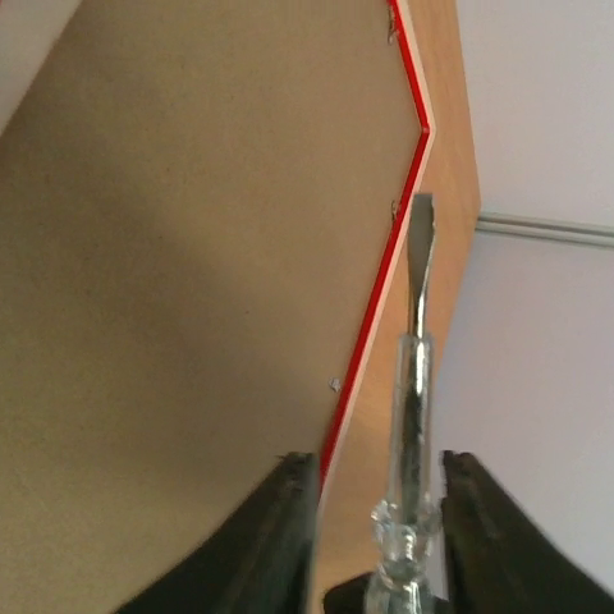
To line the gripper up with the brown backing board at x=186, y=188, it should move 3.2 in to the left and 1.0 in up.
Measured along the approach axis, the fingertips are short of the brown backing board at x=186, y=188 by 5.3 in.
